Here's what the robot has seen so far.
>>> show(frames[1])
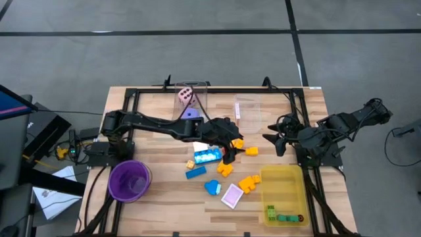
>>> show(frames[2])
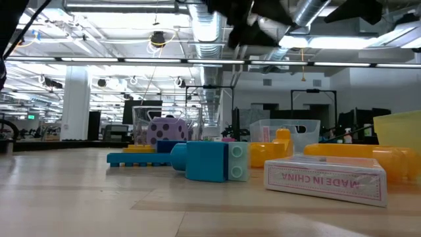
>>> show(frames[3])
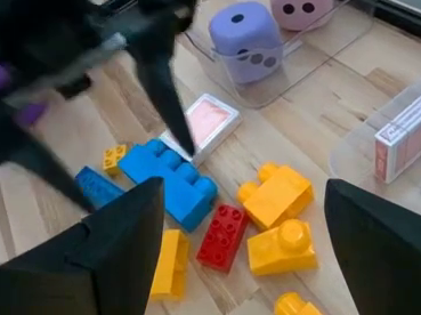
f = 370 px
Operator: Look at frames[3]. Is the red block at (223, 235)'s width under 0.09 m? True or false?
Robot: True
